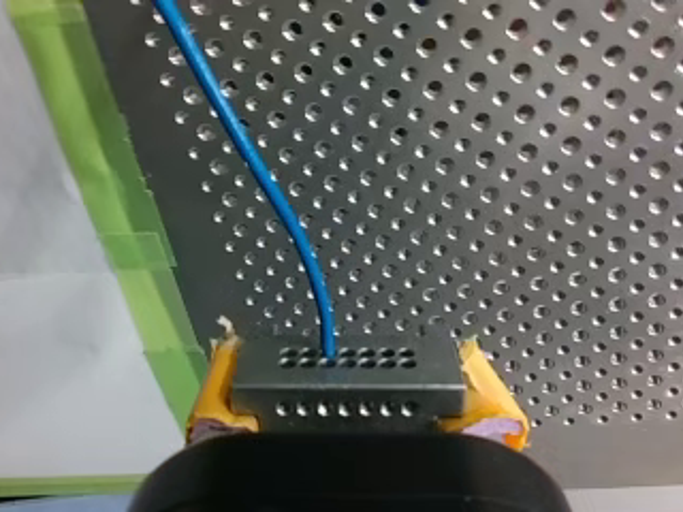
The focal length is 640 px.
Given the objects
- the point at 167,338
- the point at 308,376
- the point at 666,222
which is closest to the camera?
the point at 308,376

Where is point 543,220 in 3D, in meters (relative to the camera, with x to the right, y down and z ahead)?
(0.106, -0.018, 0.341)

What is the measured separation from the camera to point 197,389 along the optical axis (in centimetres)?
44.9

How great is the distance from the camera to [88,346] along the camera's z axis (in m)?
0.446

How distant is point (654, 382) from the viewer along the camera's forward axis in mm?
390

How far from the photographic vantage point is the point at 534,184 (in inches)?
13.17

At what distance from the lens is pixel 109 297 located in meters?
0.416

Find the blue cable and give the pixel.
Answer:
(246, 150)

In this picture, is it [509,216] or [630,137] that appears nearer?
[630,137]

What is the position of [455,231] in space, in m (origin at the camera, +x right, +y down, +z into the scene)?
(0.063, -0.014, 0.356)

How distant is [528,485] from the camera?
0.261 ft

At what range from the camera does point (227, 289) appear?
1.300ft

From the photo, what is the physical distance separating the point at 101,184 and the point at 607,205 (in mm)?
276

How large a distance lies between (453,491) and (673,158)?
288mm

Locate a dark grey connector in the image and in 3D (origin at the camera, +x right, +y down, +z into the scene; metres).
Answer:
(348, 391), at (0.001, 0.023, 0.110)

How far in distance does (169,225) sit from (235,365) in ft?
0.896

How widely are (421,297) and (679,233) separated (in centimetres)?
13.9

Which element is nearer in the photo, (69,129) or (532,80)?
(532,80)

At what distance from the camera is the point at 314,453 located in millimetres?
84
